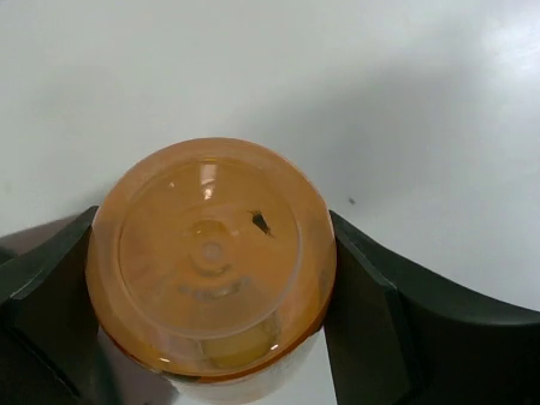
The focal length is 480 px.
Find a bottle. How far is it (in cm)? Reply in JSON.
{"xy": [212, 263], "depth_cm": 10.9}
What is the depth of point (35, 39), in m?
0.562
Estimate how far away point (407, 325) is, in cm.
7.3
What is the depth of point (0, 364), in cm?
7.1
